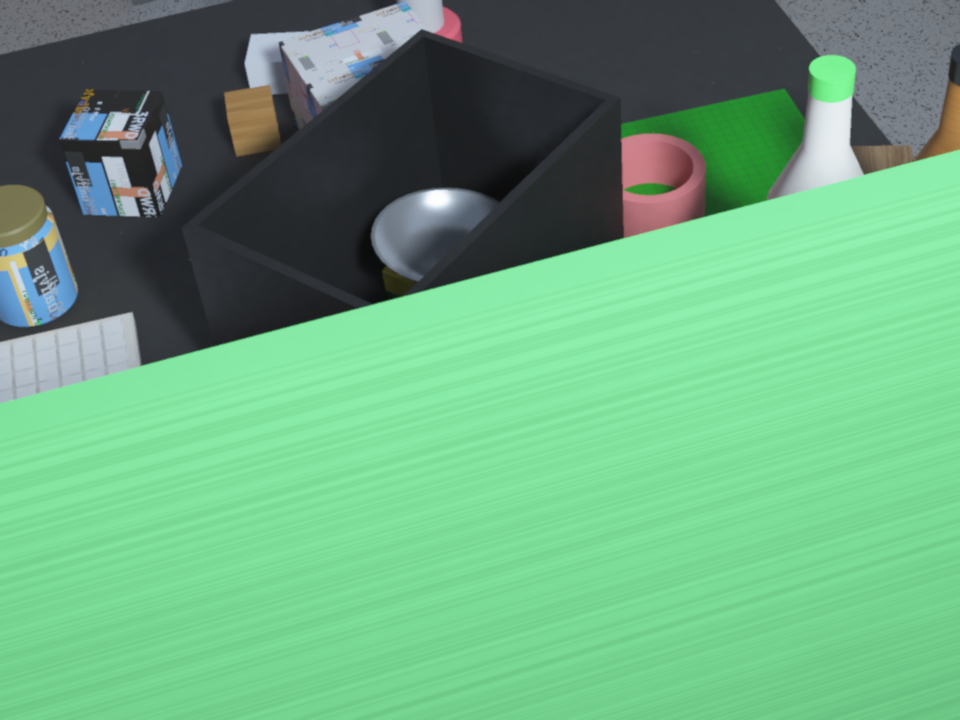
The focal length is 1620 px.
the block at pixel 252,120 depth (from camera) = 1.53 m
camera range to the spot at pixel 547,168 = 1.23 m
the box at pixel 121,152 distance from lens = 1.45 m
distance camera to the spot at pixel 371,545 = 0.76 m
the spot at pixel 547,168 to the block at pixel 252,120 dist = 0.41 m
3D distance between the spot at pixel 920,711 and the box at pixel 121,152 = 0.84 m
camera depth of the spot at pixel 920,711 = 1.03 m
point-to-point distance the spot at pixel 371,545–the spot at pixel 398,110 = 0.69 m
